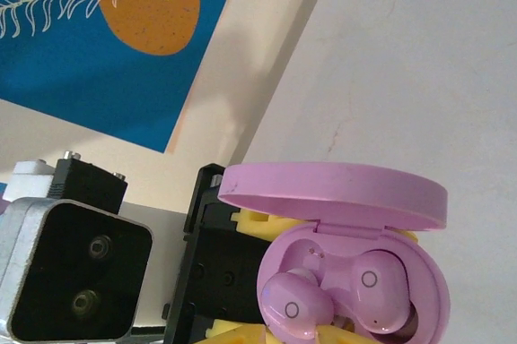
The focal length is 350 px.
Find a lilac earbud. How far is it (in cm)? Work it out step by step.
Pixel: (380, 286)
Opposite edges: (381, 251), (381, 332)
Span in pixels = 332 - 251 = 81 px
Real span ~ 2.1 cm
Depth = focal length * real span / span in pixels = 350 * 2.1 / 81 = 9.1 cm
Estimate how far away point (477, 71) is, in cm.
38.7
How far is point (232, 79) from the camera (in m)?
0.660
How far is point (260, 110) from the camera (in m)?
0.709
